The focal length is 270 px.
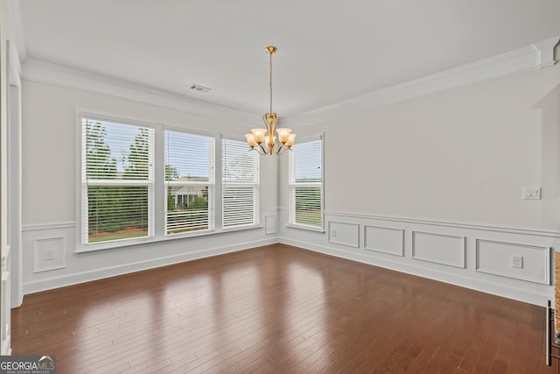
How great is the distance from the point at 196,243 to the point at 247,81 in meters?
2.87

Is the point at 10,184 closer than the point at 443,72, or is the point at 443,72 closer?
the point at 10,184

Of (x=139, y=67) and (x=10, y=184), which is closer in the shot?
(x=10, y=184)

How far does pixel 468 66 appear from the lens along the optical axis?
345 cm

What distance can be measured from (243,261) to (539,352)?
371 centimetres

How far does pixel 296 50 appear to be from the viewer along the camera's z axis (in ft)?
10.1

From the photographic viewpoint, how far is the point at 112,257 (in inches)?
156

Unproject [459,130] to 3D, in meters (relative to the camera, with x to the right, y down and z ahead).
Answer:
(2.37, -0.75, 3.62)

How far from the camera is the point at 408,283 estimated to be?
3719 mm

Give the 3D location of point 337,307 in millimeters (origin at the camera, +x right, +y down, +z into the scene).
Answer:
(618, 1302, 2965)

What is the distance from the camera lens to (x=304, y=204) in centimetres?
580

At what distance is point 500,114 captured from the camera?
3297 millimetres

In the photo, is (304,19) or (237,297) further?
(237,297)

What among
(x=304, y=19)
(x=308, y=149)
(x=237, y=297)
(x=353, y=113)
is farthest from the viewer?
(x=308, y=149)

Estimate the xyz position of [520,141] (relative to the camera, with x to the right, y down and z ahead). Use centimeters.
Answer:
(276, -52, 316)

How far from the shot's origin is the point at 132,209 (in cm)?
418

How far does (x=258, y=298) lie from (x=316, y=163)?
307 cm

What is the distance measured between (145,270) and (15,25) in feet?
10.7

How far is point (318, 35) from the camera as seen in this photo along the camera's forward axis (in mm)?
2791

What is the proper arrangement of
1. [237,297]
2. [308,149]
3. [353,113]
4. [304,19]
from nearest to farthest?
1. [304,19]
2. [237,297]
3. [353,113]
4. [308,149]

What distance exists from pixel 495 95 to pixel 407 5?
188 cm

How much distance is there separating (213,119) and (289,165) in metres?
1.86

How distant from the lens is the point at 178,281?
3746mm
